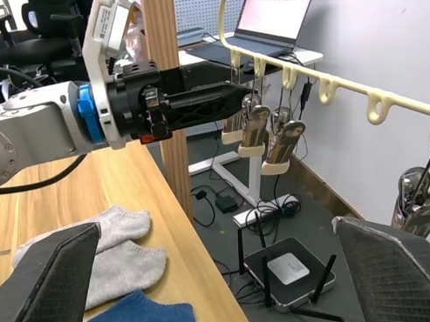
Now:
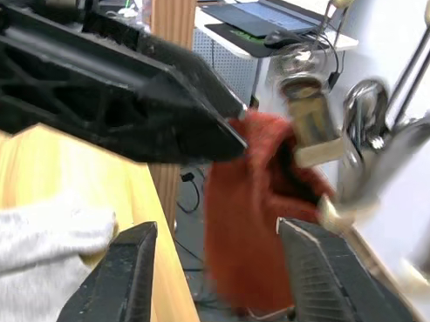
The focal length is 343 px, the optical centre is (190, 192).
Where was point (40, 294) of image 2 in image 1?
[111, 265]
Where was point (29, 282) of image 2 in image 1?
[103, 259]
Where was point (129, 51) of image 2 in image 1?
moved
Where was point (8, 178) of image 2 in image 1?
[70, 205]
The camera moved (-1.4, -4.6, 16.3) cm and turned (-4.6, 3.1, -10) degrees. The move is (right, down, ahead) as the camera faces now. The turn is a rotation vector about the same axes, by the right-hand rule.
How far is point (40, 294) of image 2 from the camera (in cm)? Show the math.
Match in image 1: (111, 265)
Lens distortion: small
With the camera's turn undone = (111, 265) rotated by (4.6, -3.1, 10) degrees = (83, 221)
Shift in y = 221 - 294 = -73 px
Pixels from centre = 221 - 192 = 29 px
Depth = (focal length · move down - pixels from centre · move ahead) / shift = (343 · (-4.6) - 29 · 16.3) / (-73) = (-1577.8 - 472.7) / (-73) = -2050.5 / (-73) = 28.1 cm
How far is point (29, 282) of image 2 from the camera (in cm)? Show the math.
Match in image 1: (103, 259)
Lens distortion: small
With the camera's turn undone = (103, 259) rotated by (4.6, -3.1, 10) degrees = (76, 214)
Shift in y = 214 - 282 = -68 px
Pixels from centre = 214 - 192 = 22 px
Depth = (focal length · move down - pixels from centre · move ahead) / shift = (343 · (-4.6) - 22 · 16.3) / (-68) = (-1577.8 - 358.6) / (-68) = -1936.4 / (-68) = 28.5 cm
